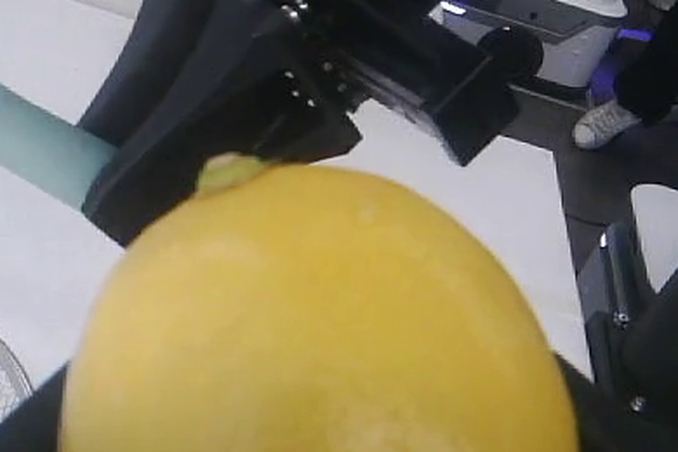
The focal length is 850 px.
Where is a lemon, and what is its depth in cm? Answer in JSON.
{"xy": [320, 438], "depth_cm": 7.4}
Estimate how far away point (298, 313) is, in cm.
7.8
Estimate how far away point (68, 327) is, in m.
0.47
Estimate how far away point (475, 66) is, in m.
0.20
